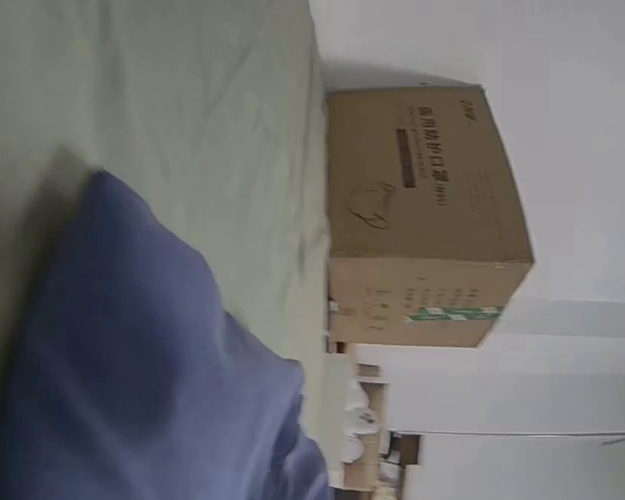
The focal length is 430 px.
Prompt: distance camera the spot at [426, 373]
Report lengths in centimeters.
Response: 321.1cm

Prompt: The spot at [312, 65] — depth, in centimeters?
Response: 87.4cm

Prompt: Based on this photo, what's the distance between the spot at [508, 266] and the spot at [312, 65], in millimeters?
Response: 604mm

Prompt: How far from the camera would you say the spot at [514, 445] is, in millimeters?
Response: 2971mm

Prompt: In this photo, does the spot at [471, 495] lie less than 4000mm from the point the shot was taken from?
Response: yes

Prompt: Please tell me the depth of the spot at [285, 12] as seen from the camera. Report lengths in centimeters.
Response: 54.5cm

